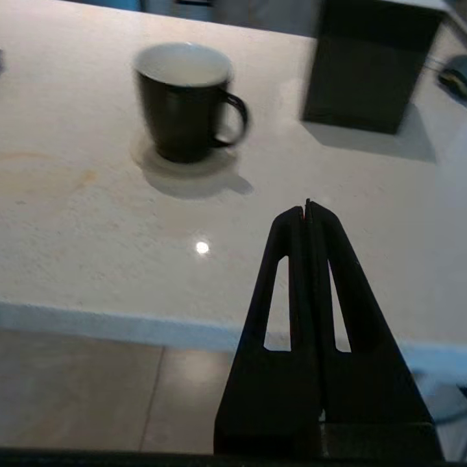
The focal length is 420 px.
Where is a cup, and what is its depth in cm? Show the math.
Location: (186, 104)
Edge pixels: (170, 42), (210, 154)
Size in pixels = sqrt((210 - 170)**2 + (154 - 42)**2) = 119 px
Physical size ~ 10.5 cm
Distance = focal length * physical size / size in pixels = 420 * 10.5 / 119 = 37.1 cm
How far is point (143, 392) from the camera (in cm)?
108.4
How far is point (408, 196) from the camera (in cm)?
41.1
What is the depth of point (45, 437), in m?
0.997
